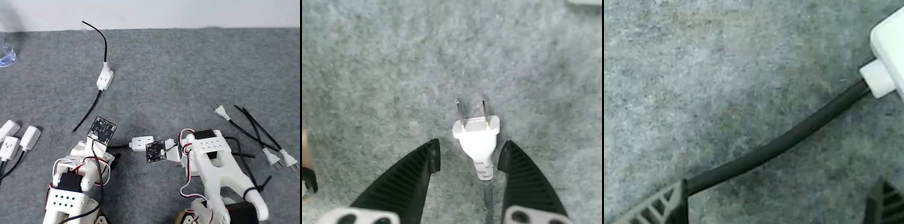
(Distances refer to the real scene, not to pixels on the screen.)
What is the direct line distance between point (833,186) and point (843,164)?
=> 0.8 cm
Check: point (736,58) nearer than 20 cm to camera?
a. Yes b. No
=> a. Yes
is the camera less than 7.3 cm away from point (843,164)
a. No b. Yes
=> a. No
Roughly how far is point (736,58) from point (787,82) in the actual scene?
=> 1.9 cm
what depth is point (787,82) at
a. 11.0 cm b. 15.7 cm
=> b. 15.7 cm
